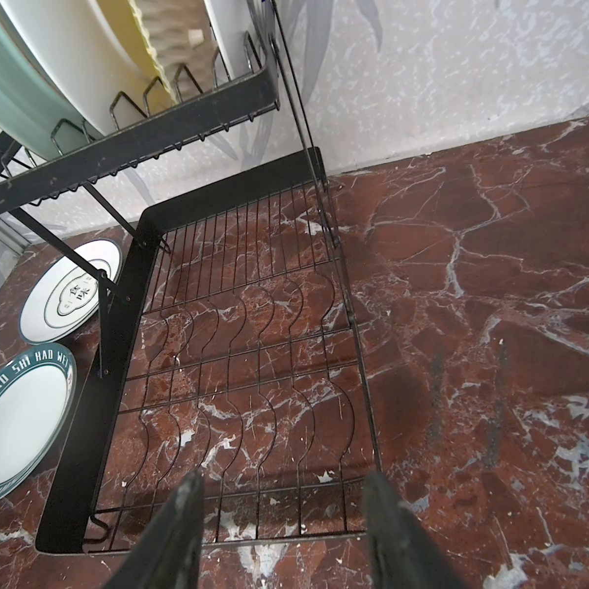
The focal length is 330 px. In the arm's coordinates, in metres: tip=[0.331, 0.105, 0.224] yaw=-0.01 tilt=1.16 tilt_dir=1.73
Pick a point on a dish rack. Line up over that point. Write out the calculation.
Dish rack: pixel (224, 387)
Spot straight below the gripper: (381, 544)
Offset right in the picture ≈ -0.149 m
Offset up in the picture ≈ 0.139 m
Picture right, in the arm's axes = (cos(yaw), sin(yaw)) = (cos(-0.01), sin(-0.01)) = (1.000, -0.010)
Picture up, in the arm's axes = (-sin(yaw), cos(yaw)) = (0.010, 1.000)
Move = offset right × picture right + offset up × picture up = -0.149 × (1.000, -0.010) + 0.139 × (0.010, 1.000) = (-0.148, 0.140) m
New position = tip + move = (0.331, 0.105) + (-0.148, 0.140) = (0.183, 0.245) m
Length of the move = √((-0.148)² + 0.140²) = 0.204 m
Lined up before moving (within 0.02 m)? 0.204 ≥ 0.02, so no
